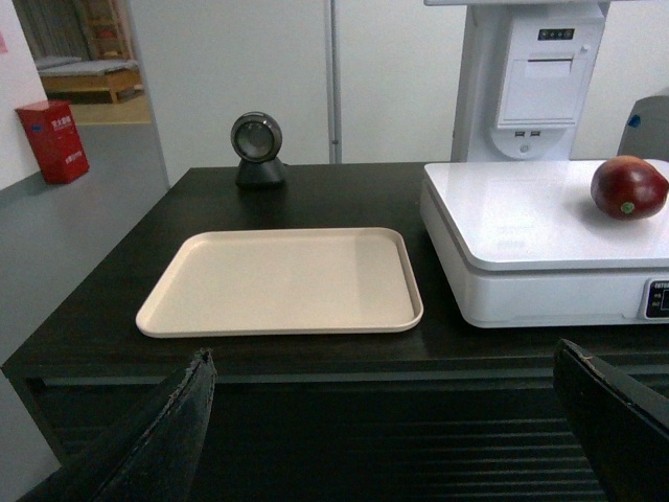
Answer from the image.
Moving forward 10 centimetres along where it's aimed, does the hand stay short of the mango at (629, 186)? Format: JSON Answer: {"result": true}
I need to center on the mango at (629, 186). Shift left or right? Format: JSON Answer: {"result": "right"}
